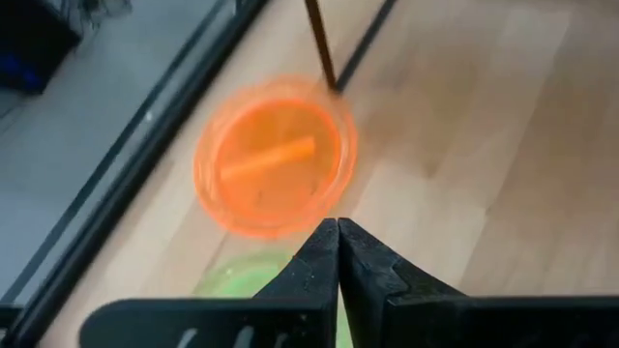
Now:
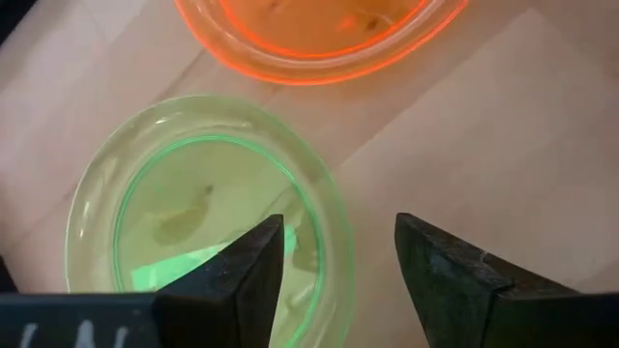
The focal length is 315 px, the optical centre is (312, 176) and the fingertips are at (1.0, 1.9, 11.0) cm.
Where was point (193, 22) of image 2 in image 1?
[220, 218]
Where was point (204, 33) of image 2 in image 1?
[227, 221]
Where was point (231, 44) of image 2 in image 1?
[244, 222]
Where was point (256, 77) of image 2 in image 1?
[262, 236]
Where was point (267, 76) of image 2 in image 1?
[269, 233]
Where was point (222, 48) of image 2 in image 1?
[240, 226]
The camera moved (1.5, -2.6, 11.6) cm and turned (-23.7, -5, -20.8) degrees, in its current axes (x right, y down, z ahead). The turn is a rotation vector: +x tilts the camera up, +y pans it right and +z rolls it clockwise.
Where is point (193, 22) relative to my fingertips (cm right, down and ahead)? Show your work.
Same point in image 1: (220, 218)
Lens distortion: small
Corrected for the turn = (220, 218) rotated by (23.7, 5, 20.8) degrees = (260, 56)
Shift in x = 260 - 193 = 67 px
Pixels from centre = 260 - 312 = -52 px
Depth = (focal length × move right - pixels from centre × move ahead) / shift = (315 × 1.5 - (-52) × 11.6) / 67 = (472.5 - (-603.2)) / 67 = 1075.7 / 67 = 16.1 cm
Right of the camera = (x - centre x) × depth / focal length = (193 - 312) × 16.1 / 315 = -6.1 cm
Down from the camera = (y - centre y) × depth / focal length = (22 - 176) × 16.1 / 315 = -7.9 cm
From the fingertips = (right, down, depth) - fingertips = (-6.1, -7.9, 16.1) - (1.0, 1.9, 11.0) = (-7.1, -9.8, 5.1) cm
Would the fingertips close on that exact spot? no
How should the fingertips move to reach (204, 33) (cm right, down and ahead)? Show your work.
Same point in image 1: (227, 221)
Lens distortion: small
Corrected for the turn = (227, 221) rotated by (23.7, 5, 20.8) degrees = (266, 62)
Shift in x = 266 - 204 = 62 px
Pixels from centre = 266 - 312 = -46 px
Depth = (focal length × move right - pixels from centre × move ahead) / shift = (315 × 1.5 - (-46) × 11.6) / 62 = (472.5 - (-533.6)) / 62 = 1006.1 / 62 = 16.2 cm
Right of the camera = (x - centre x) × depth / focal length = (204 - 312) × 16.2 / 315 = -5.6 cm
Down from the camera = (y - centre y) × depth / focal length = (33 - 176) × 16.2 / 315 = -7.4 cm
From the fingertips = (right, down, depth) - fingertips = (-5.6, -7.4, 16.2) - (1.0, 1.9, 11.0) = (-6.6, -9.3, 5.2) cm
Would the fingertips close on that exact spot? no
